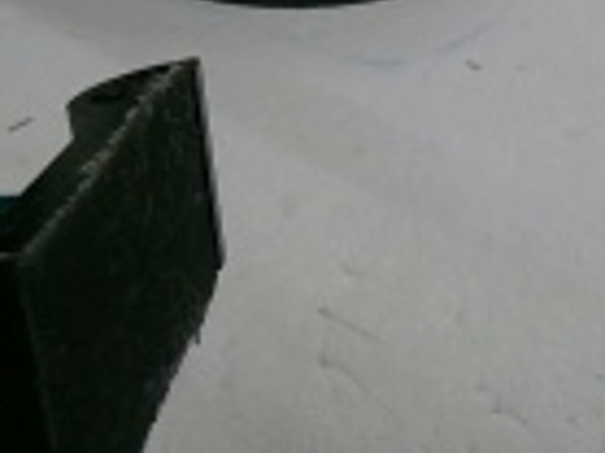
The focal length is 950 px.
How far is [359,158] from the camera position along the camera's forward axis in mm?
212

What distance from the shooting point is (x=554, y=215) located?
7.82 inches

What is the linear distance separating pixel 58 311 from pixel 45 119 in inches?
6.11

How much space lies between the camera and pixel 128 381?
89 millimetres

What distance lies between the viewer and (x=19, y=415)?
7.6cm

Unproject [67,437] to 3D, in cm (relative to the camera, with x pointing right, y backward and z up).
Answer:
(-1.8, -7.9, -1.6)

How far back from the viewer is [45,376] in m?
0.075

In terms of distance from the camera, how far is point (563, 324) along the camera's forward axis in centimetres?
18.3

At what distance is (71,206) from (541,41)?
178mm

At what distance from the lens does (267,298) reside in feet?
0.628

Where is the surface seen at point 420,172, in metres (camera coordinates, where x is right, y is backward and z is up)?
(0.027, -0.209, 0.012)

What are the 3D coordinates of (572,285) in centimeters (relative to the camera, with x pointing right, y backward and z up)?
(5.5, -18.8, -1.2)

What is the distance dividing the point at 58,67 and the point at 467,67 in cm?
9.7

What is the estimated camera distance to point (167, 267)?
0.098m

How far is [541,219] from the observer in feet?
0.651
